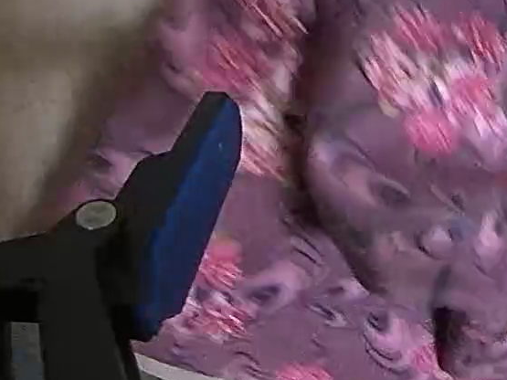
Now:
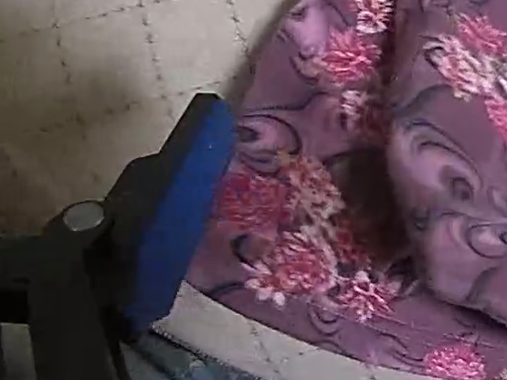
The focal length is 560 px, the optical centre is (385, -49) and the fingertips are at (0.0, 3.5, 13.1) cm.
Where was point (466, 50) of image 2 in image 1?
[401, 52]
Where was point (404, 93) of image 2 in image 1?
[328, 99]
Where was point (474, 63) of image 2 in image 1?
[408, 66]
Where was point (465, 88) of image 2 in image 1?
[394, 97]
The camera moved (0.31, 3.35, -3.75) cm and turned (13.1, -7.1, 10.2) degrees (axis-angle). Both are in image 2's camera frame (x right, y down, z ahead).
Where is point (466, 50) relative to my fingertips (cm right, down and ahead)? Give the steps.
Same point in image 1: (401, 52)
Lens distortion: small
Corrected for the turn = (401, 52) rotated by (-13.1, 7.1, -10.2) degrees = (506, 183)
Shift in y = 183 - 50 = 133 px
Pixels from centre = 183 - (-49) = 232 px
Depth = (focal length * move down - pixels from centre * move ahead) / shift = (560 * 3.35 - 232 * (-3.75)) / 133 = (1876 - (-870)) / 133 = 2746 / 133 = 20.6 cm
Right of the camera = (x - centre x) * depth / focal length = (466 - 385) * 20.6 / 560 = 3.0 cm
Down from the camera = (y - centre y) * depth / focal length = (50 - (-49)) * 20.6 / 560 = 3.6 cm
Offset = (right, down, depth) - fingertips = (3.0, 3.6, 20.6) - (0.0, 3.5, 13.1) = (3.0, 0.1, 7.5) cm
Between the fingers? no
